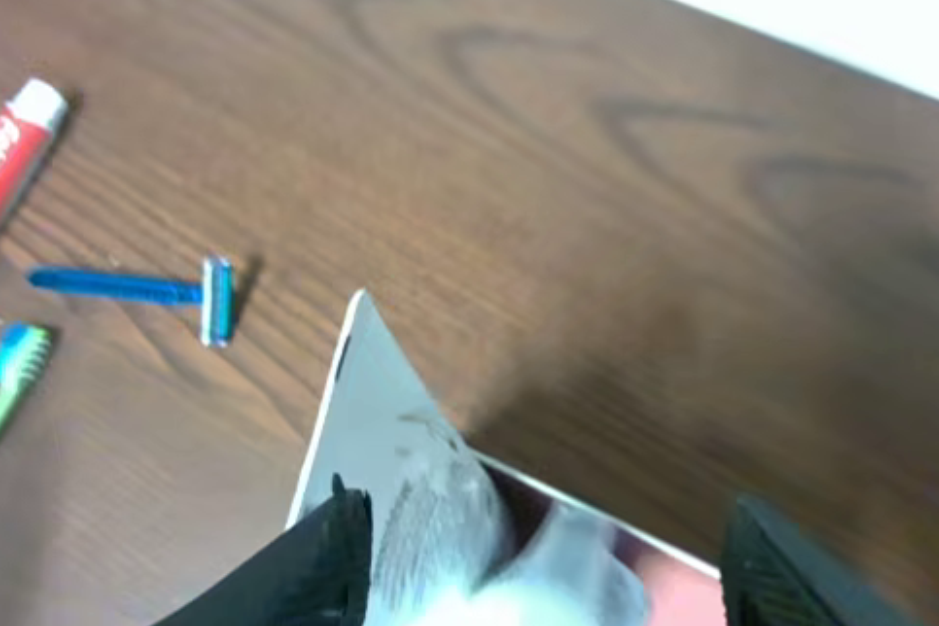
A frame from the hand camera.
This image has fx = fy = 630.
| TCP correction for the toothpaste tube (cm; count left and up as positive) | (+30, +0) |
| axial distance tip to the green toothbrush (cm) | 20 |
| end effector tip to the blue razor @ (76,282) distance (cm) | 35 |
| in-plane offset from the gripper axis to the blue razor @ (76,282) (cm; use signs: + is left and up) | (+25, -5) |
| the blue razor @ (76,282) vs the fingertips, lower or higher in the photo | higher |
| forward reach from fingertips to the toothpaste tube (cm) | 28 |
